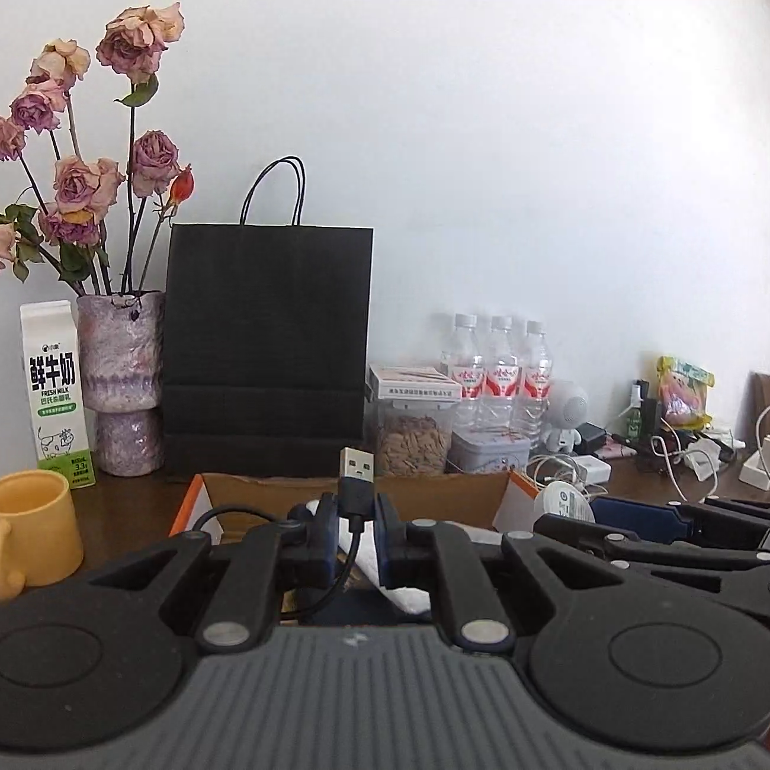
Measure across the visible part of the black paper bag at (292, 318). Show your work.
Real size ~ 24.8 cm
Edges: (166, 312), (367, 323)
Size in the image = sqrt((367 - 166)**2 + (323 - 312)**2) = 201 px
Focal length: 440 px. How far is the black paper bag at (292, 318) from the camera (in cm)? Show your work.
Depth = focal length * real size / size in the image = 440 * 24.8 / 201 = 54.3 cm
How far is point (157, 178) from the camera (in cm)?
39.6
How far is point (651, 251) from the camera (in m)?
0.702
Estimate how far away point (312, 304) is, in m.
0.523
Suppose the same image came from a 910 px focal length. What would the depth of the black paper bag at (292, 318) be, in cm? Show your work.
Depth = focal length * real size / size in the image = 910 * 24.8 / 201 = 112.3 cm
